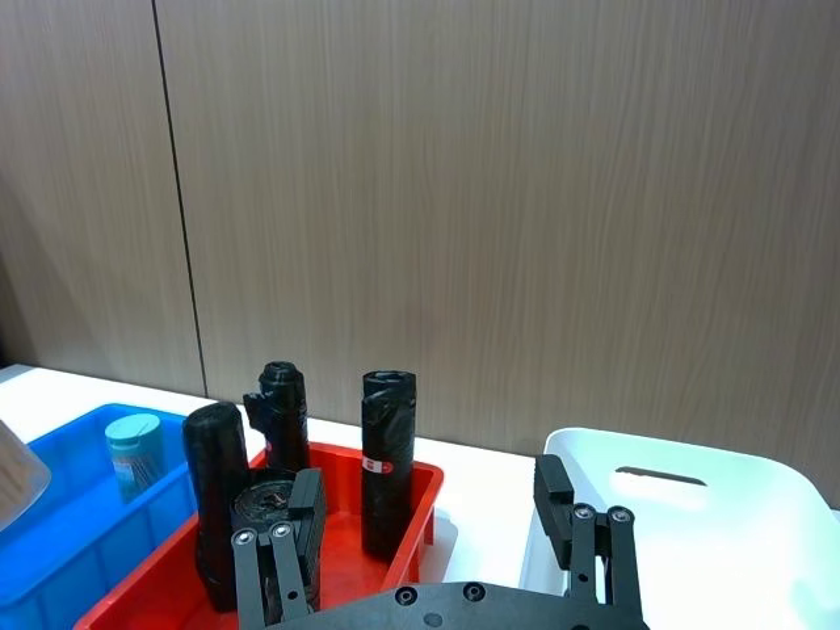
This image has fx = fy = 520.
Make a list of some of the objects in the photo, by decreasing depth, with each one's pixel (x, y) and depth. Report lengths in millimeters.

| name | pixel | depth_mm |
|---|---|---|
| teal lidded container | [134, 441] | 491 |
| blue plastic bin | [79, 540] | 479 |
| black plastic bag roll | [278, 410] | 446 |
| white plastic basket | [726, 540] | 426 |
| black plastic bag roll | [389, 402] | 418 |
| red plastic bin | [166, 592] | 367 |
| black plastic bag roll | [213, 441] | 359 |
| black plastic bag roll | [264, 503] | 280 |

